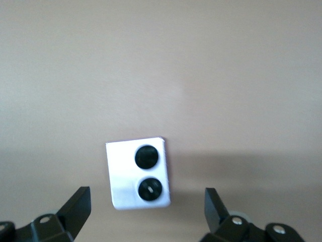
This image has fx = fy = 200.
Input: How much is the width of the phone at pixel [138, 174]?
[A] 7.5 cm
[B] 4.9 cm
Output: [A] 7.5 cm
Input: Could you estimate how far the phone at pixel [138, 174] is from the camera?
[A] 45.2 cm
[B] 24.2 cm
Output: [B] 24.2 cm
